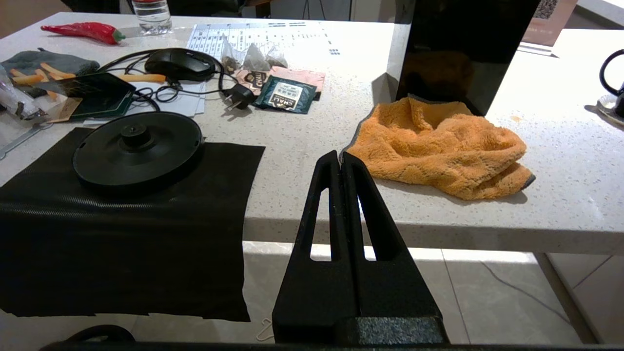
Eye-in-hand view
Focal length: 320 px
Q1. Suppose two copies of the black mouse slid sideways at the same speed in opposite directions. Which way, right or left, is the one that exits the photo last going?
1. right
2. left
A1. 1

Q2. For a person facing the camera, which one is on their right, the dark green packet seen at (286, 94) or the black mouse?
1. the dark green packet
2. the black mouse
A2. 2

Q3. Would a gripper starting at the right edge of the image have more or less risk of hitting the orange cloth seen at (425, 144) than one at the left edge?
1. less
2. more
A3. 2

